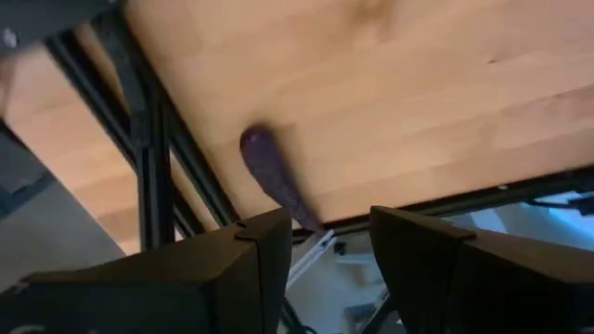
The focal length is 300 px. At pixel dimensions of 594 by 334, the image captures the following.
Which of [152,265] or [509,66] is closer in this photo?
[152,265]

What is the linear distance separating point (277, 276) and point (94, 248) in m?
1.832

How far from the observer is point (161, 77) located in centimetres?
28.6

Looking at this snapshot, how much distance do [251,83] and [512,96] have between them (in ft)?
0.845

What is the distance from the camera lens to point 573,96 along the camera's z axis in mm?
293

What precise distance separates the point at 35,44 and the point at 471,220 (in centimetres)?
49.1

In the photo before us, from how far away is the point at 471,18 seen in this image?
0.253 m

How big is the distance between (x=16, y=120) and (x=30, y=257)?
1769mm

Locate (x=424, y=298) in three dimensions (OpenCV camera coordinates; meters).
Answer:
(0.028, 0.028, 0.066)

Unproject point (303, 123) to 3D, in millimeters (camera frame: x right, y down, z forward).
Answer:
(4, -48, 314)

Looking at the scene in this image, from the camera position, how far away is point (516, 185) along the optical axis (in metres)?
0.359

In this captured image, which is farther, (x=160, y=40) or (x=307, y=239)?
(x=307, y=239)

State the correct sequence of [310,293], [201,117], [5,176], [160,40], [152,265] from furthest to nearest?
[5,176]
[310,293]
[201,117]
[160,40]
[152,265]

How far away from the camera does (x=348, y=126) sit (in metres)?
0.316

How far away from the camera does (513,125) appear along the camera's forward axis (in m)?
0.313

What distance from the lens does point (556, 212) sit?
14.52 inches

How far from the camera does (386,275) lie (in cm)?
8.6

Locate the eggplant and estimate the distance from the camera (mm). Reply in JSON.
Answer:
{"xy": [270, 172], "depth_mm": 320}
